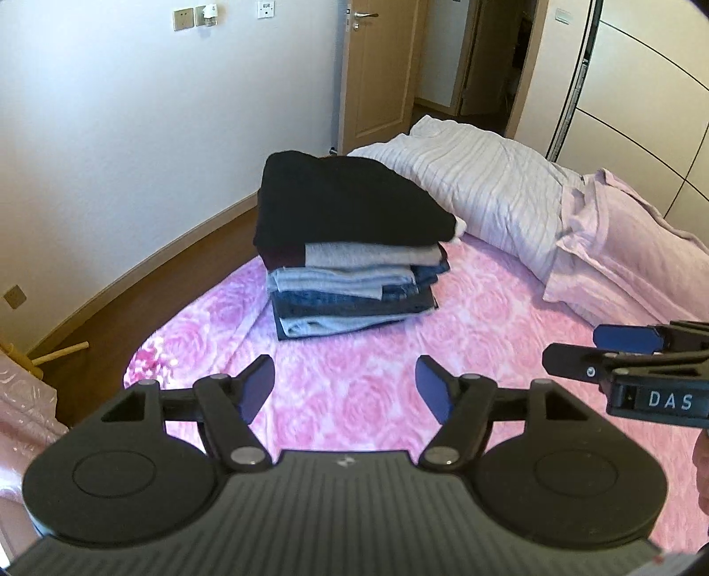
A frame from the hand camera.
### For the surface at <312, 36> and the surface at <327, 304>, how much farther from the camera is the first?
approximately 80.0 centimetres

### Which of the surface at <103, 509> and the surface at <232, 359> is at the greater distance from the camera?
the surface at <232, 359>

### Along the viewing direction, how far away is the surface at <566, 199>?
approximately 87.2 centimetres

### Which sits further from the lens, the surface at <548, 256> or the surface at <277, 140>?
the surface at <277, 140>

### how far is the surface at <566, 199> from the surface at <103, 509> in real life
approximately 116.3 centimetres

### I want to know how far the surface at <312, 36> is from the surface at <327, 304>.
approximately 158.5 centimetres

